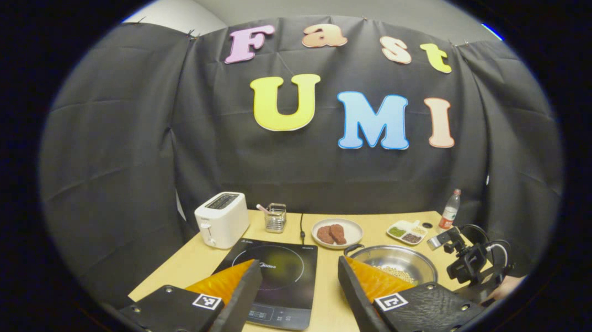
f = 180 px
**Question:** Pixel (240, 71) or pixel (184, 282), farther from camera? Tell me briefly.
**Answer:** Pixel (240, 71), by depth.

**Question:** Is it pixel (305, 257) or pixel (277, 69) that's farther from the camera? Tell me briefly.
**Answer:** That's pixel (277, 69).

**Question:** How far is pixel (329, 177) from where the picture was taken? Tell me briefly.
**Answer:** Approximately 91.2 cm.

**Question:** camera to pixel (424, 231) distance pls
Tell me briefly.
**Answer:** Somewhere near 61.3 cm.

**Question:** What's the distance from my viewpoint to pixel (239, 183)? Tell me briefly.
**Answer:** Close to 97.0 cm.

**Question:** Estimate, in the real 3D scene, the distance from pixel (240, 71) to pixel (329, 177). Tell me briefly.
**Answer:** Looks like 84.6 cm.

